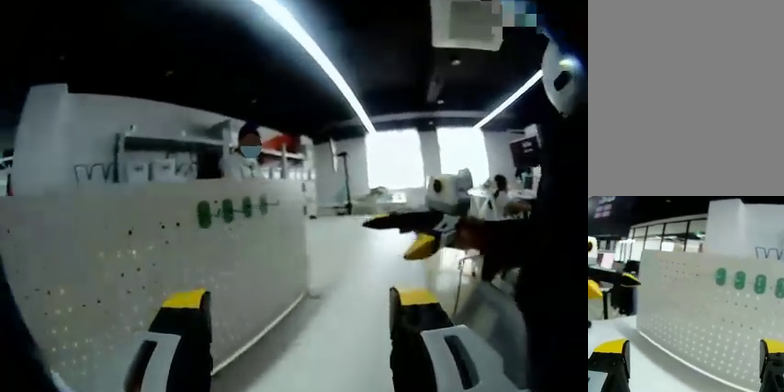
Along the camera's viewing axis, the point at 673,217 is 4.02m out.
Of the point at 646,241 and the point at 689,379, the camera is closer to the point at 689,379.
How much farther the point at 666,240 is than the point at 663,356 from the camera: 3.97m.
